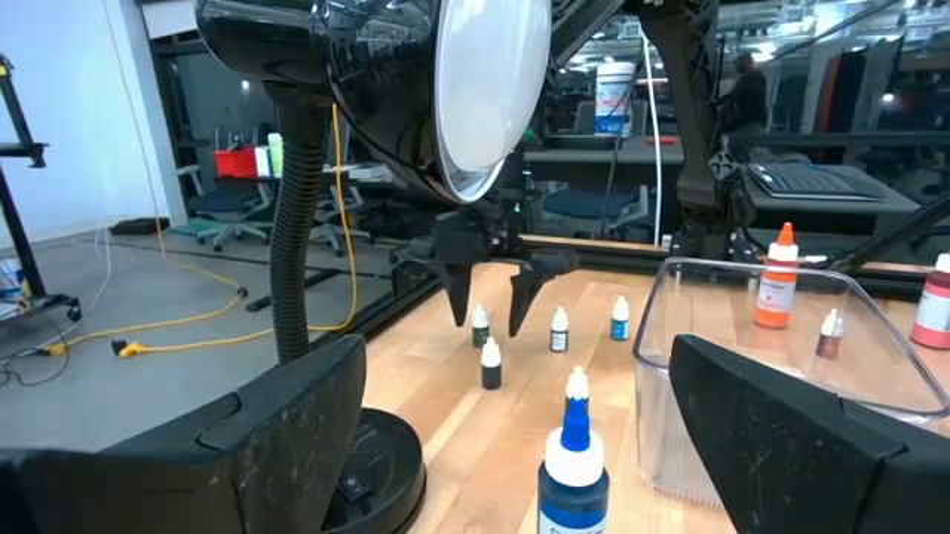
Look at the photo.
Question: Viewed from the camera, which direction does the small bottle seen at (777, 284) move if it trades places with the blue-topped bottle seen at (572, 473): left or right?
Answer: Left.

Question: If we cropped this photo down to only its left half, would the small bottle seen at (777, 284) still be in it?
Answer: No.

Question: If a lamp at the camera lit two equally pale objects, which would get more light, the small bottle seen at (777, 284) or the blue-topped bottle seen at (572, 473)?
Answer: The blue-topped bottle.

